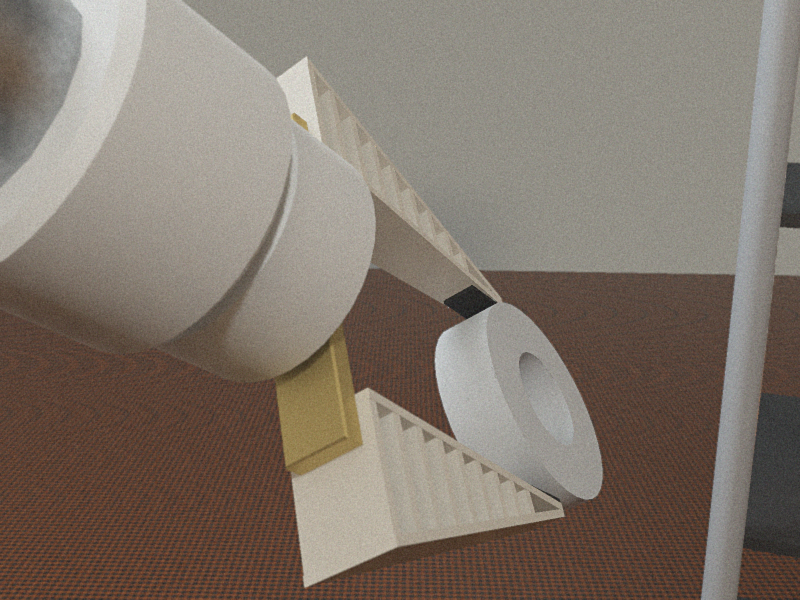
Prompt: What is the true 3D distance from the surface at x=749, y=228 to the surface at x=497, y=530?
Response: 38.1 centimetres

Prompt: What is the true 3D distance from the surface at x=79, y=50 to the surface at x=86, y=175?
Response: 2.4 centimetres

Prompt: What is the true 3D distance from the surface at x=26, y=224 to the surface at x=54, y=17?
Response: 3.5 centimetres

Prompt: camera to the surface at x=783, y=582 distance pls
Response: 175.0 centimetres

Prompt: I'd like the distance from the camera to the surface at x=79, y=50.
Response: 16.1 centimetres

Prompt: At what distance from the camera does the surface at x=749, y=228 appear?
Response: 56.1 centimetres

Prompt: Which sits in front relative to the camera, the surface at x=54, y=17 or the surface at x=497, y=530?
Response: the surface at x=54, y=17

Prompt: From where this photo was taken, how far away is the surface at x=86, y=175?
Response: 15.1 centimetres

